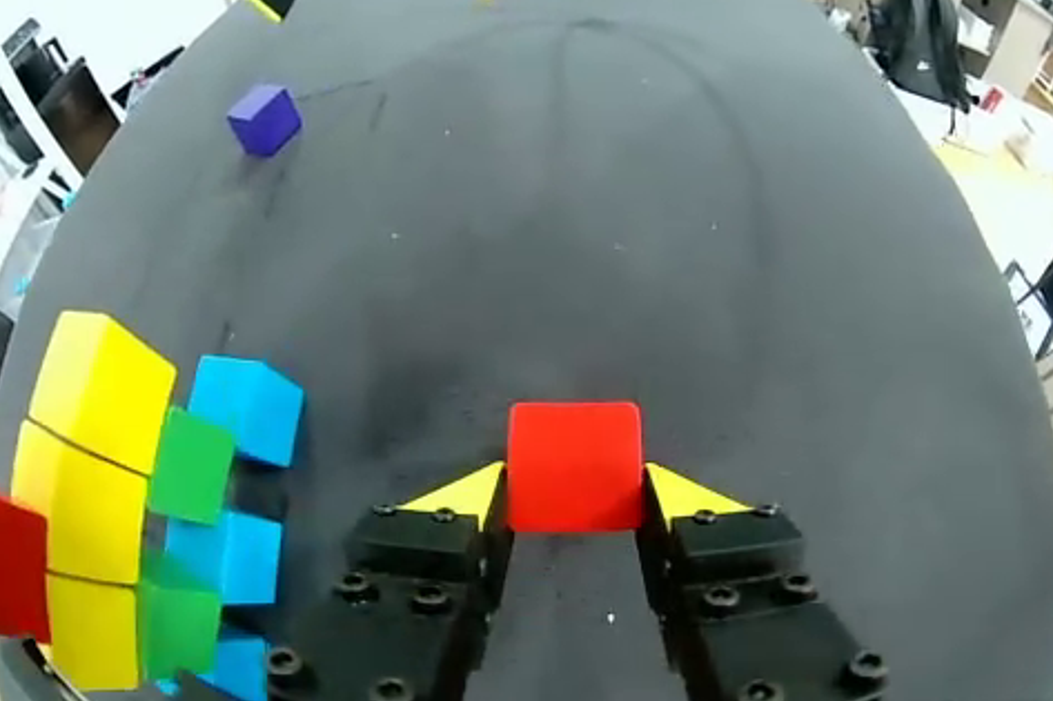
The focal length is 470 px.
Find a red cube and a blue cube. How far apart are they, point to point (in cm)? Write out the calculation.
Red cube: pixel (575, 450), depth ≈ 10.5 cm
Blue cube: pixel (243, 395), depth ≈ 12.1 cm
Offset across the image ≈ 10.6 cm
Depth offset = 12.1 − 10.5 = 1.6 cm
Straight-line distance = √(offset across the image² + depth offset²) = √(10.6² + 1.6²) = 10.7 cm
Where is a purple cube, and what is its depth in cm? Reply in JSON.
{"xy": [263, 116], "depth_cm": 20.5}
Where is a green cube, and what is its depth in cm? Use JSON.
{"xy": [192, 450], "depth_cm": 9.1}
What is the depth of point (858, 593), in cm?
11.1
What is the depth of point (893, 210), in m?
0.197
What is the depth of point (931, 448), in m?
0.135
